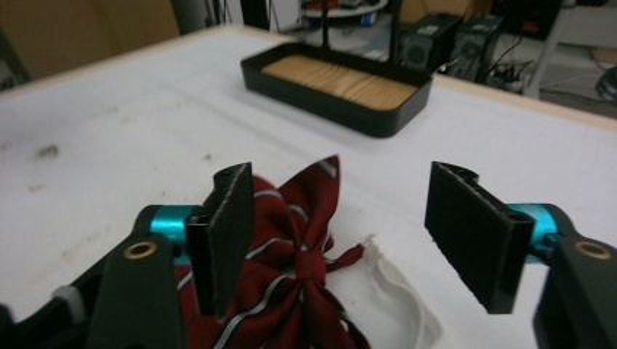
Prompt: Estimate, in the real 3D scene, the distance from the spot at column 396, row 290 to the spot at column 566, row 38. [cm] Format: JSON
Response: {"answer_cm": 179.8}

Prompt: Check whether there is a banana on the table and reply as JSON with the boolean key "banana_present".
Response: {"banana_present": false}

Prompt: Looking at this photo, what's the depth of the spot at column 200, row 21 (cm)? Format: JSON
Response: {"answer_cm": 208.6}

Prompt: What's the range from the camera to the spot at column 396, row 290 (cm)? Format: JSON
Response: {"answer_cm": 16.9}

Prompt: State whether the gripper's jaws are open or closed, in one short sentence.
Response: The gripper's jaws are open.

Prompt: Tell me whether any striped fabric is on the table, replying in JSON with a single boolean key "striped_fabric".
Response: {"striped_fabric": true}

